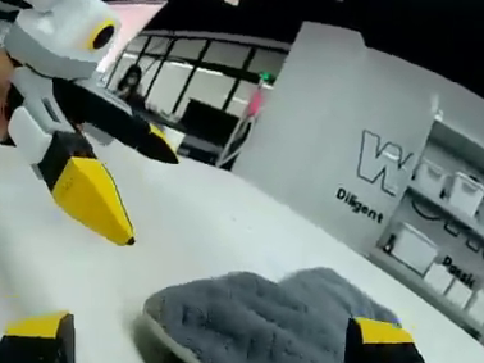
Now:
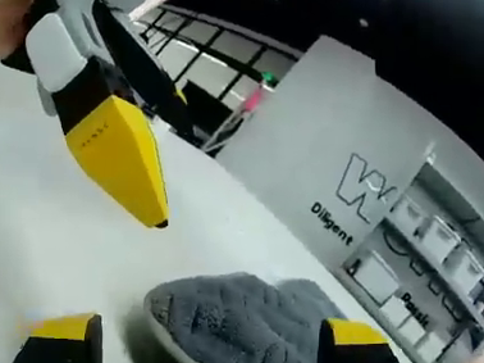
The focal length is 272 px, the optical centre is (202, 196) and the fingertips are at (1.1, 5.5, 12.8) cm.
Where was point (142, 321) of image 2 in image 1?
[142, 319]
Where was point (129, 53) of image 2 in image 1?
[100, 109]
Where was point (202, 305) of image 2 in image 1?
[189, 303]
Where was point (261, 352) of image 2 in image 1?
[246, 336]
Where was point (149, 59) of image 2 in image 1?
[118, 109]
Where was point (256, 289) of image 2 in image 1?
[249, 283]
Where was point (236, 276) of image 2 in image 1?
[230, 275]
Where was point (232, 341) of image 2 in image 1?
[219, 330]
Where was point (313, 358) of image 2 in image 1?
[312, 338]
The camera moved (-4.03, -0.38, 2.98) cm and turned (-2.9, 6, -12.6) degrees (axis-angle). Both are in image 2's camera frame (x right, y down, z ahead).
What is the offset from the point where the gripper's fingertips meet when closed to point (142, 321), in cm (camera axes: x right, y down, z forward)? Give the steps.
In image 1: (142, 319)
Lens distortion: too large to triangulate
Depth by eye ≈ 14.4 cm
Right of the camera ≈ -3.5 cm
Down from the camera ≈ 7.3 cm
Offset = (right, down, depth) - fingertips = (-3.5, 7.3, 14.4) - (1.1, 5.5, 12.8) = (-4.6, 1.8, 1.6) cm
If I closed now, would that point be between the fingertips? no
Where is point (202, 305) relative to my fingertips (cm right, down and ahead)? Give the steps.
In image 1: (189, 303)
Lens distortion: small
Without the rotation = (189, 303) rotated by (2.9, -6, 12.6) degrees = (139, 280)
Parallax in x = 139 - 202 = -63 px
Pixels from centre = 139 - 202 = -63 px
Depth = (focal length × move right - pixels from centre × move ahead) / parallax = (272 × (-4.03) - (-63) × 2.98) / (-63) = (-1096.16 - (-187.74)) / (-63) = -908.42 / (-63) = 14.4 cm
Right of the camera ≈ 0.0 cm
Down from the camera ≈ 6.2 cm
Offset = (right, down, depth) - fingertips = (0.0, 6.2, 14.4) - (1.1, 5.5, 12.8) = (-1.1, 0.7, 1.6) cm
If I closed now, would that point be between the fingertips? no
